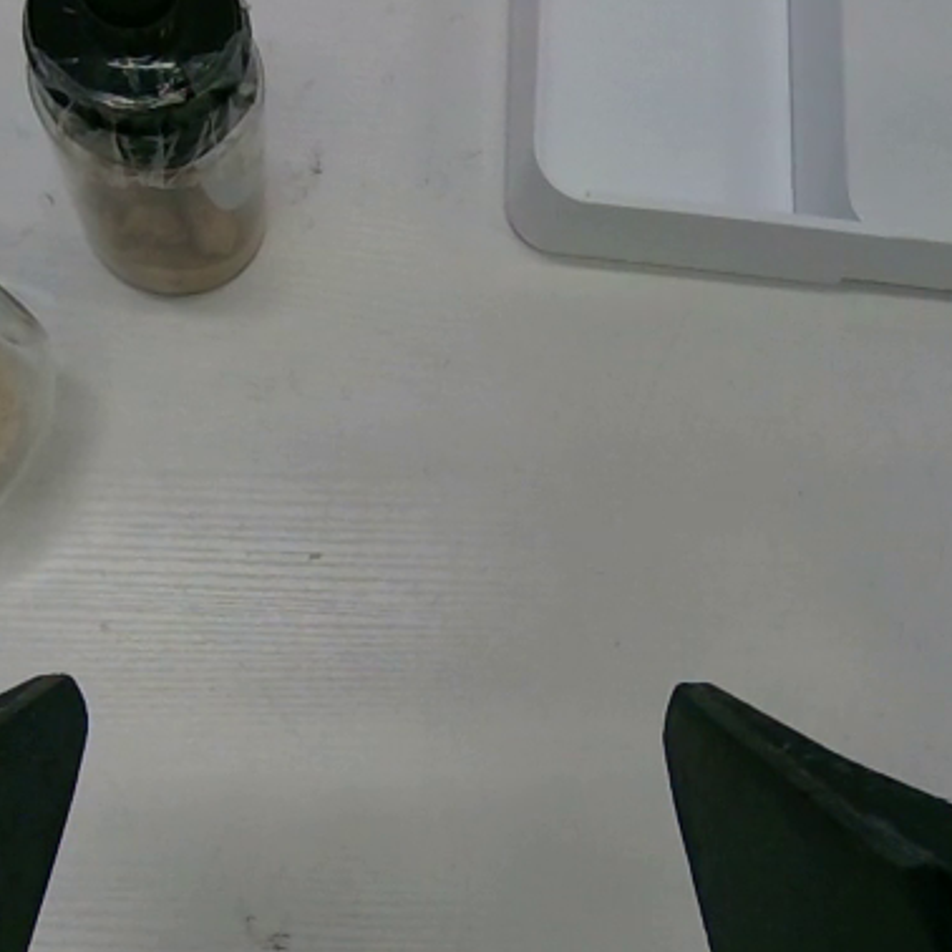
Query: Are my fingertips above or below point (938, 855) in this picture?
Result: Above.
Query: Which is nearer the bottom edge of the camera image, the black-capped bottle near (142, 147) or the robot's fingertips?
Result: The robot's fingertips.
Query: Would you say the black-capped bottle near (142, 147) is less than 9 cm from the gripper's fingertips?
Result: Nope.
